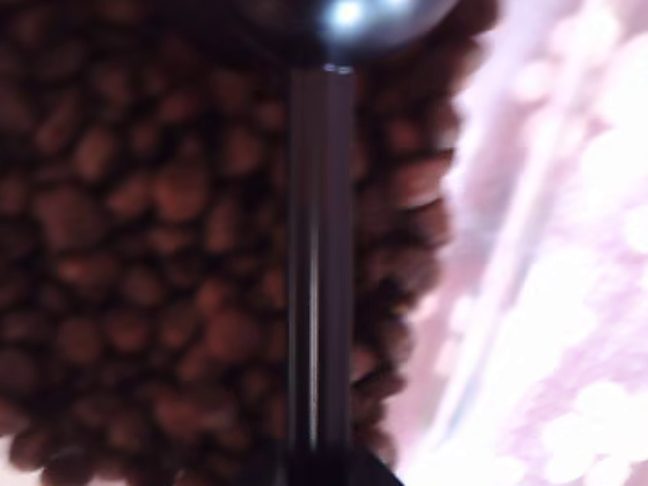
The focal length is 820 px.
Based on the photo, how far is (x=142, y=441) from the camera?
141mm

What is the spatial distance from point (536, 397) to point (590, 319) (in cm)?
2.3

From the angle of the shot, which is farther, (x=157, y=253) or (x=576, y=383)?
(x=576, y=383)

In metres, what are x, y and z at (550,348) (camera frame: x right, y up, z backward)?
(0.055, -0.026, -0.199)

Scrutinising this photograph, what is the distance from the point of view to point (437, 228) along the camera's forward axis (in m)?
0.134

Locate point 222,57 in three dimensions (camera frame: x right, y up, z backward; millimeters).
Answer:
(-15, 28, -124)

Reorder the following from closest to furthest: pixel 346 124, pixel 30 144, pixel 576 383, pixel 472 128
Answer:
pixel 346 124, pixel 30 144, pixel 472 128, pixel 576 383

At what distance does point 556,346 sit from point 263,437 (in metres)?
0.089

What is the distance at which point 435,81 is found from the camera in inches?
5.18

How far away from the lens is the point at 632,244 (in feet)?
0.635

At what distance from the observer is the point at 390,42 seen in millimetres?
108

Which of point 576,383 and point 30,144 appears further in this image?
point 576,383

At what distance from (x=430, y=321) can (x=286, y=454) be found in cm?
7.8

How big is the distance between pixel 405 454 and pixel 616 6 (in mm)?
112

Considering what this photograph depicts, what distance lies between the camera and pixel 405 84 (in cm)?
13.3

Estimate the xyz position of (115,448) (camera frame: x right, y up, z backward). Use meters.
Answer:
(-0.036, -0.036, -0.141)

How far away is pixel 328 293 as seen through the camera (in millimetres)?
113

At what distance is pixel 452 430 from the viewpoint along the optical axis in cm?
20.2

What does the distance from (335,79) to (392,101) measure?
2.3 centimetres

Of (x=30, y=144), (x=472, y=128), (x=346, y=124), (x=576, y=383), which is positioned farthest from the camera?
(x=576, y=383)

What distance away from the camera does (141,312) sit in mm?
142

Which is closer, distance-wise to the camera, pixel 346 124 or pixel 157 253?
pixel 346 124

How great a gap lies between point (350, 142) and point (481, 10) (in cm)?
3.2
